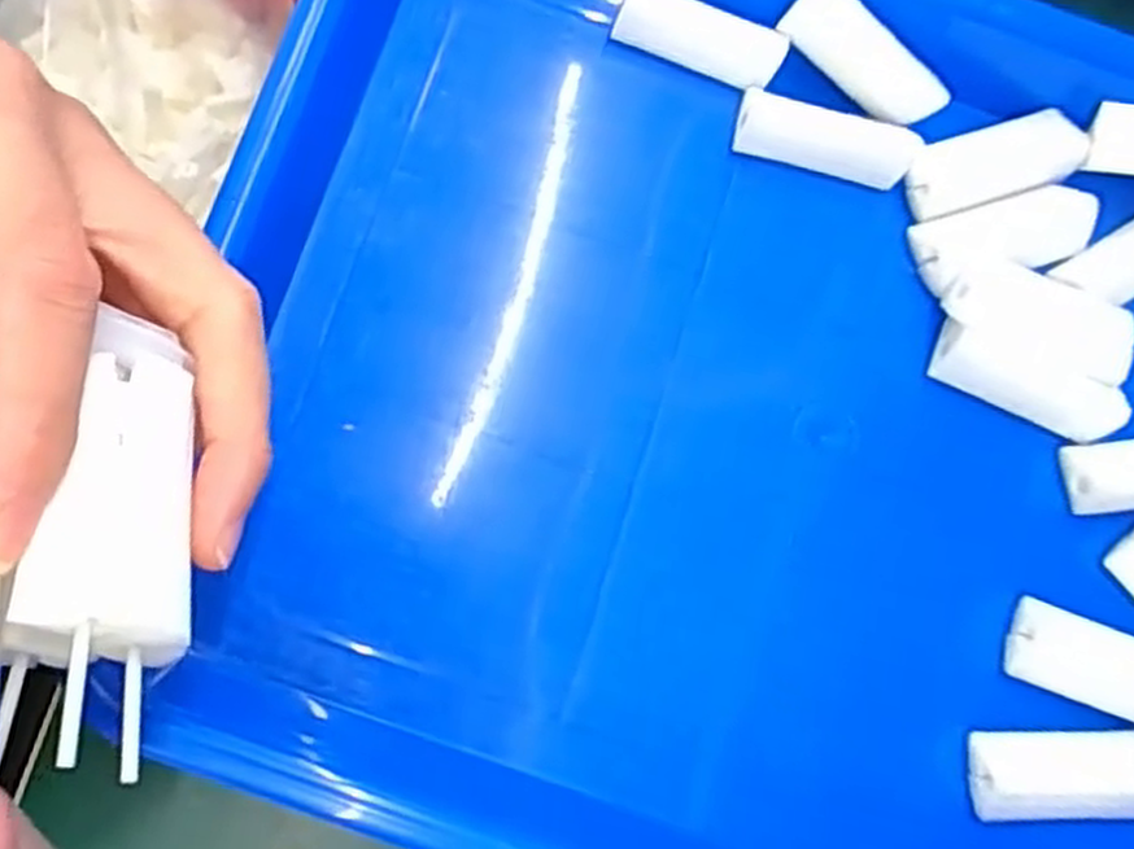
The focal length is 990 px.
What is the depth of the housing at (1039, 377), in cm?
25.9
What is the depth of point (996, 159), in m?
0.265
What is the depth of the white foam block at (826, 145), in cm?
27.0
